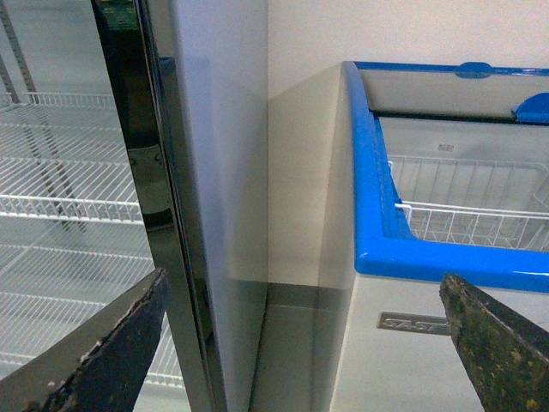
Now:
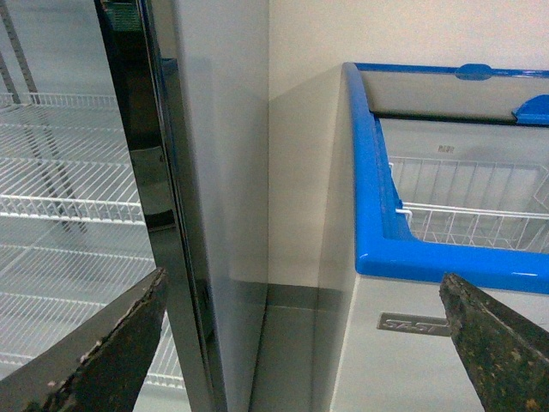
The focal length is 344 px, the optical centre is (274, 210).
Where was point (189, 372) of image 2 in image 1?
[188, 371]
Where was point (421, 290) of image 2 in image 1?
[421, 289]
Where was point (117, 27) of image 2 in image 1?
[113, 27]
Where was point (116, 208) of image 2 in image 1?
[115, 207]
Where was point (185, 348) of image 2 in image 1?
[185, 348]
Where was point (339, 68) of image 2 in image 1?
[338, 66]
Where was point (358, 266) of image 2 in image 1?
[358, 265]
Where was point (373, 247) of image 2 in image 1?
[373, 246]
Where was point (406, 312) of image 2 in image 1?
[405, 312]
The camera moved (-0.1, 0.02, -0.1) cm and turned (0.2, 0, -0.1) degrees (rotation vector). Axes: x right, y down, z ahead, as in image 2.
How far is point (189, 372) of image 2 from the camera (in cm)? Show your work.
Same point in image 1: (188, 371)
Lens distortion: small
Without the rotation = (188, 371) rotated by (-0.2, 0, 0.1) degrees = (188, 372)
Parallax in x = 188 − 189 = -1 px, too small to triangulate
Estimated depth ≈ 43.5 cm
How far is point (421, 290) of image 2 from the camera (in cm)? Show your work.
Same point in image 1: (421, 289)
Lens distortion: small
Without the rotation = (421, 289) rotated by (-0.2, 0, 0.1) degrees = (421, 291)
Parallax in y = 291 − 290 = 1 px, too small to triangulate
Estimated depth ≈ 30.1 cm
